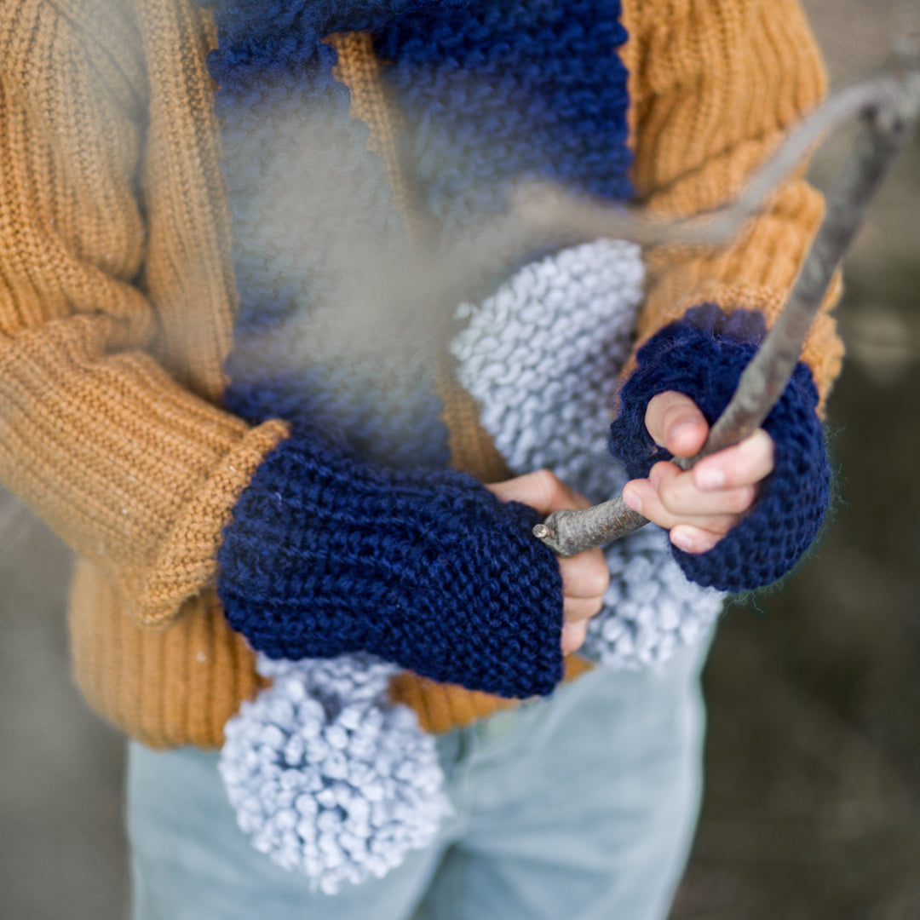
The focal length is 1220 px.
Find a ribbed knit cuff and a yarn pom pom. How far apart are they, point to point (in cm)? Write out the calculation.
Ribbed knit cuff: pixel (392, 571), depth ~ 44.2 cm
Yarn pom pom: pixel (333, 771), depth ~ 47.5 cm
Gap across the image ~ 8.5 cm
Depth gap = 47.5 - 44.2 = 3.3 cm
Straight-line distance = sqrt(gap across the image**2 + depth gap**2) = sqrt(8.5**2 + 3.3**2) = 9.1 cm
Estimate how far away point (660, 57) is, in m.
0.48
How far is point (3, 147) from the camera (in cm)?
42.6
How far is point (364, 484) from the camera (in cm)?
45.0
